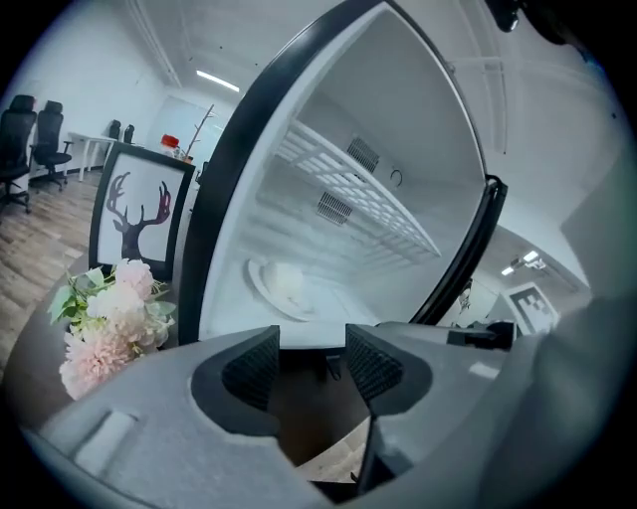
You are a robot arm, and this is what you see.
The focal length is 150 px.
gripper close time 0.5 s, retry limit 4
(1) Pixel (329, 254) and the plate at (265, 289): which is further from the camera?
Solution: Pixel (329, 254)
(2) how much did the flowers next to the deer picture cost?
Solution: Can't tell what the flowers cost from the photo.
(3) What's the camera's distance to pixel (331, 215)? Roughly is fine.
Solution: Roughly 35 centimeters
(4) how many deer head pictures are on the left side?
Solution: There is one deer head picture.
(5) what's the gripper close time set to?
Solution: The gripper close time is 0.5 s.
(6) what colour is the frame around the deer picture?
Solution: black
